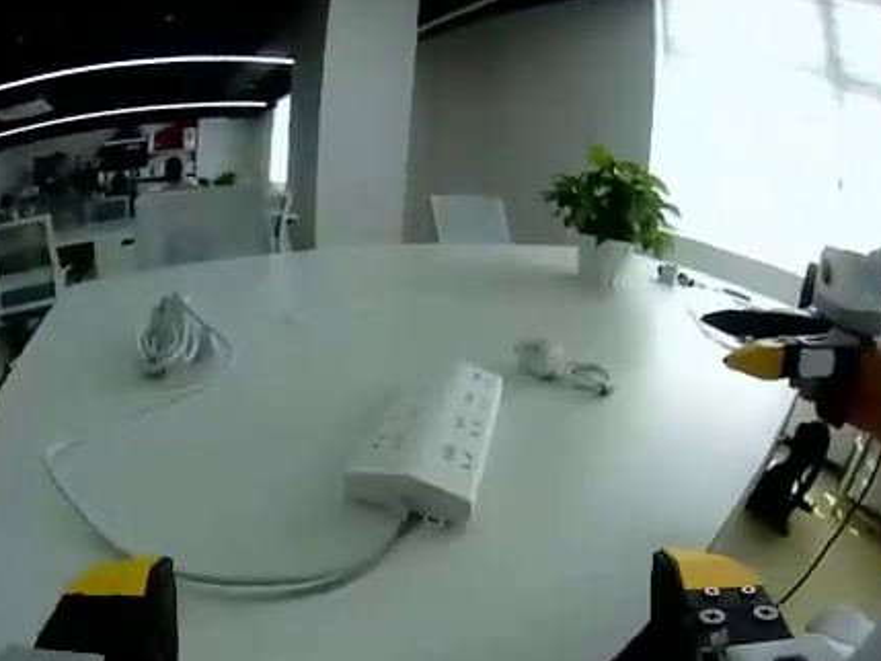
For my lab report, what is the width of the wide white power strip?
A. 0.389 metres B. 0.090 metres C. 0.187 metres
B
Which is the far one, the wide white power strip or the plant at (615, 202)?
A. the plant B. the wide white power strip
A
